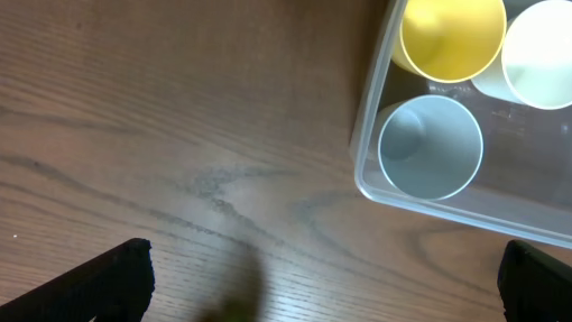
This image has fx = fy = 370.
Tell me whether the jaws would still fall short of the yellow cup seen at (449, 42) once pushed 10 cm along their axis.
Yep.
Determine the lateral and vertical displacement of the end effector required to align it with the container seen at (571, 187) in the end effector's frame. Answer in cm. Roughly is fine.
25 cm to the right / 14 cm down.
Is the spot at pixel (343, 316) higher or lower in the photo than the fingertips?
Lower.
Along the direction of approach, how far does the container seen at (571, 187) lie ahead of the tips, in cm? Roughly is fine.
23 cm.
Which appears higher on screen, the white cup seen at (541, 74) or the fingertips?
The white cup seen at (541, 74).
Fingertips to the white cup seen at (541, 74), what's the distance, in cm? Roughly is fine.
26 cm.
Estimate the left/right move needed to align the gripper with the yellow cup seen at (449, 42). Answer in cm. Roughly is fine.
12 cm to the right.
